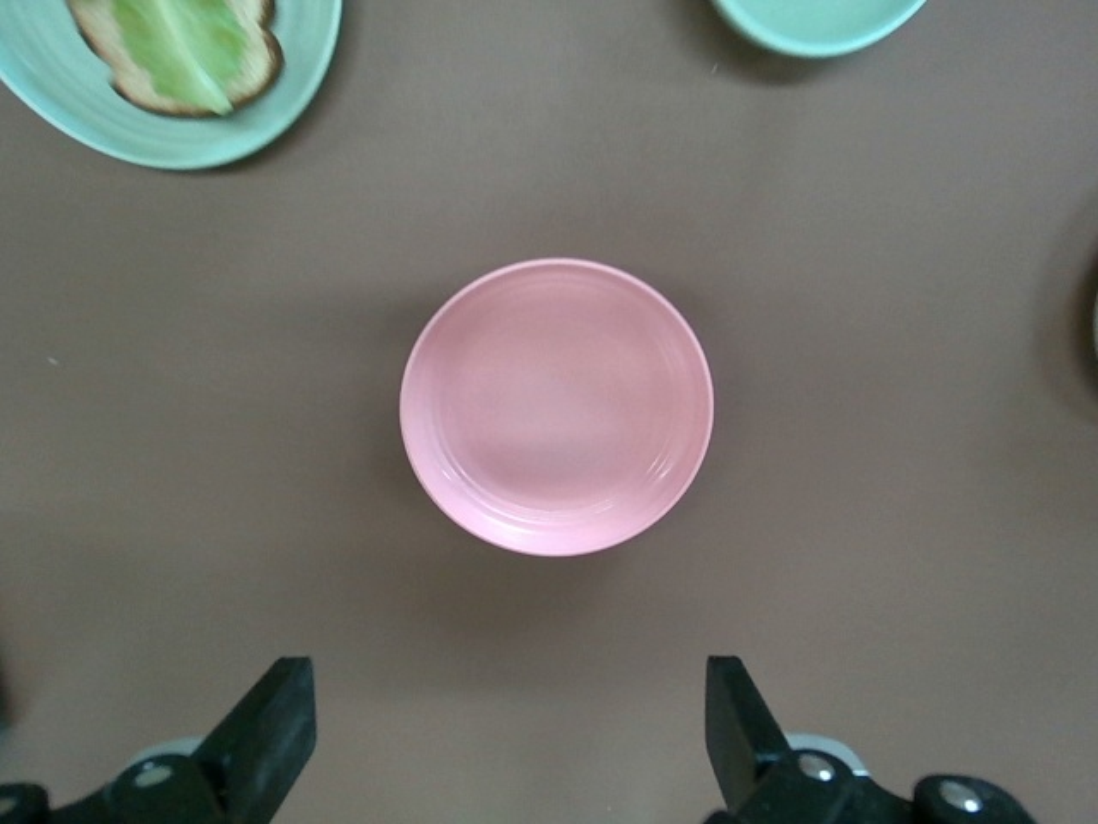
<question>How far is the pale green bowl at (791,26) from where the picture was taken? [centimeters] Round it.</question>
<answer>36 centimeters</answer>
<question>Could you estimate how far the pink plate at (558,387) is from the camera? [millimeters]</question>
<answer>439 millimeters</answer>
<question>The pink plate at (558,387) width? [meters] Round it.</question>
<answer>0.20 meters</answer>
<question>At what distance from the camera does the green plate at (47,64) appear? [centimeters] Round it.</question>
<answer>36 centimeters</answer>
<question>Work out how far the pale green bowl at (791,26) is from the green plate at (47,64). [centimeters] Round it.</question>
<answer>40 centimeters</answer>
